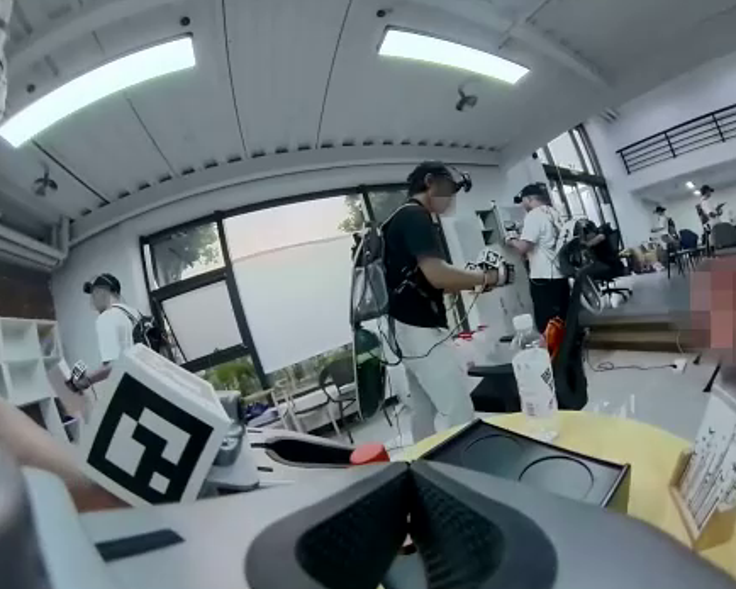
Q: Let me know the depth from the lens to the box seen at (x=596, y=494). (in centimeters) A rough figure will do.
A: 14
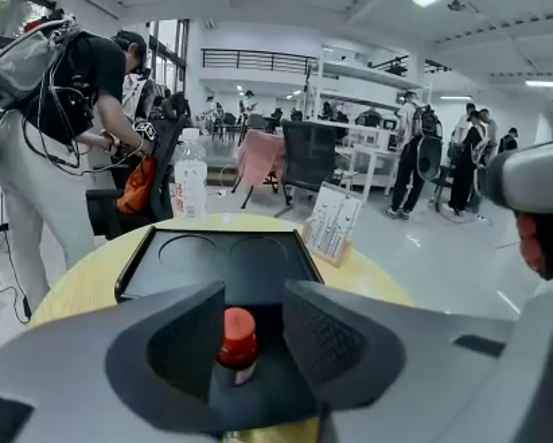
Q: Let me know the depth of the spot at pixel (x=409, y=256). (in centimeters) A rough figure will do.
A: 186
